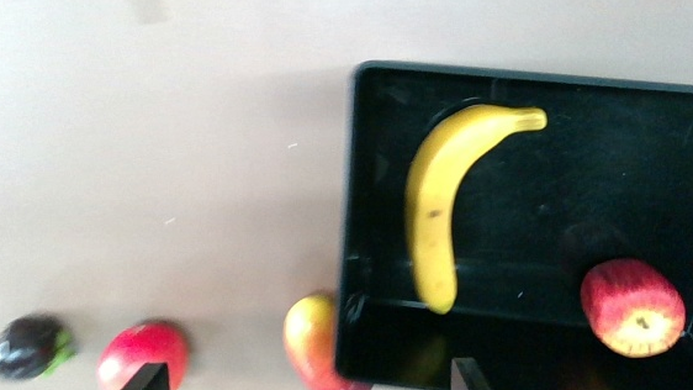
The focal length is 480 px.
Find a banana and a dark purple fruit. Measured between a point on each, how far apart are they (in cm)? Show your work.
Banana: pixel (476, 128), depth ≈ 34.5 cm
Dark purple fruit: pixel (35, 344), depth ≈ 47.6 cm
Offset across the image ≈ 45.2 cm
Depth offset = 47.6 - 34.5 = 13.1 cm
Straight-line distance = √(offset across the image² + depth offset²) = √(45.2² + 13.1²) = 47.1 cm
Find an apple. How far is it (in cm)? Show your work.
Pixel: (634, 309)
Edges: (600, 339), (662, 276)
Size in the image = √((662 - 600)² + (339 - 276)²) = 88 px
Actual size ≈ 6.8 cm
Distance = focal length × actual size / size in the image = 480 × 6.8 / 88 = 37.1 cm
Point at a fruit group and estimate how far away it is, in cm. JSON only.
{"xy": [155, 342], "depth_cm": 45.6}
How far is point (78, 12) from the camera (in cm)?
39.0
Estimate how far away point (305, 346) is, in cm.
42.1
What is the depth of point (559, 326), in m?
0.434
